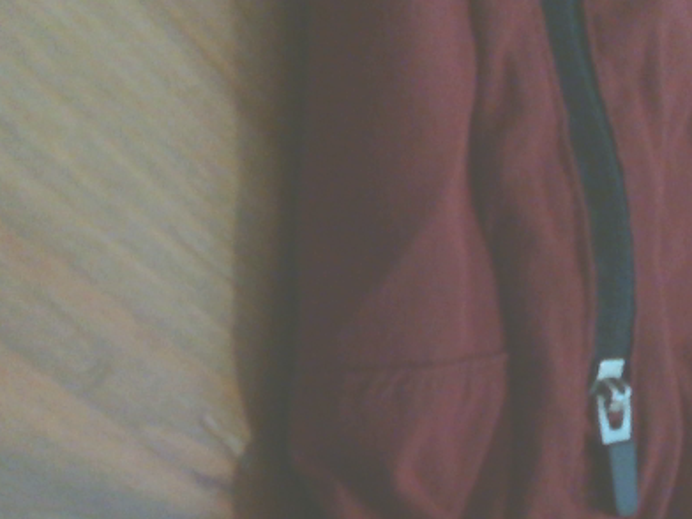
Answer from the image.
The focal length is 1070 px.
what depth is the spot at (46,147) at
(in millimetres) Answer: 101 millimetres
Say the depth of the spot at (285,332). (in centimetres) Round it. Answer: 12 centimetres
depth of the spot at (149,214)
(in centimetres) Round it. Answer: 11 centimetres
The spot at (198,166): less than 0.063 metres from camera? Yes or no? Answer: no
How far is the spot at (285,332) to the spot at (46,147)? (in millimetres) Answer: 36 millimetres
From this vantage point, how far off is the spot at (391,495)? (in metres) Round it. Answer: 0.12 metres
